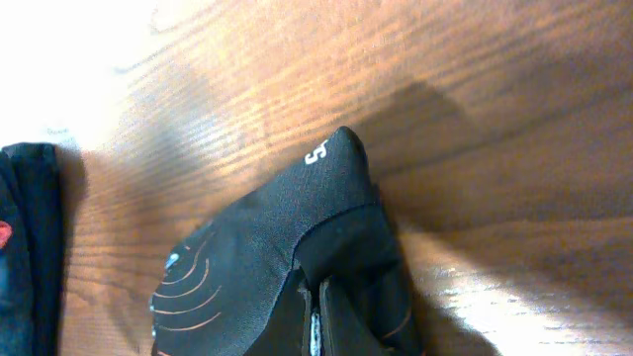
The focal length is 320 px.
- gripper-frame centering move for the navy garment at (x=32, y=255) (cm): left by 30; down by 14
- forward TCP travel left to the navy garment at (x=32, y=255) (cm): 20
